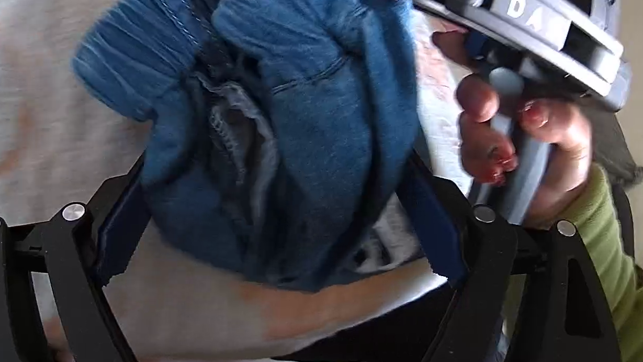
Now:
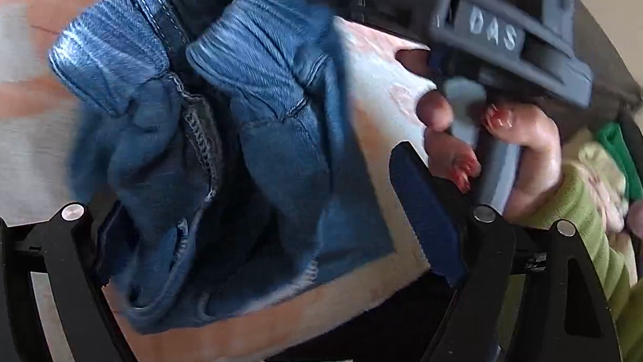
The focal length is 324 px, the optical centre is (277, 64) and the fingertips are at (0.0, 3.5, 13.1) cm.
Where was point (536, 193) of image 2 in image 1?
[563, 192]
